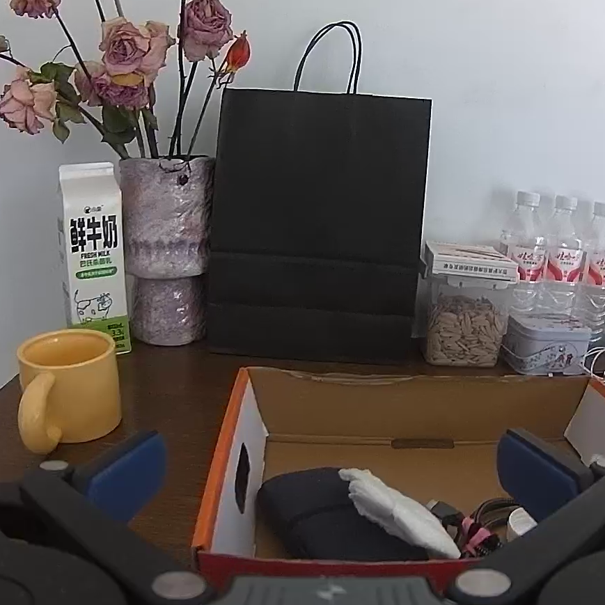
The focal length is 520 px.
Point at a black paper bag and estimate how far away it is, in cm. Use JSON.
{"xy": [318, 225], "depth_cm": 61.3}
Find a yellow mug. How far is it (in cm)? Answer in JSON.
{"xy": [74, 392], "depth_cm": 40.0}
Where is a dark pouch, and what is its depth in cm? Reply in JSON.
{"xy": [315, 514], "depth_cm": 30.5}
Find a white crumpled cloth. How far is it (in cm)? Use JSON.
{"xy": [395, 510], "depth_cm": 27.0}
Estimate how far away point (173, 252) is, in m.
0.61
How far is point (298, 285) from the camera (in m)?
0.63
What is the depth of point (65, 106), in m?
0.52
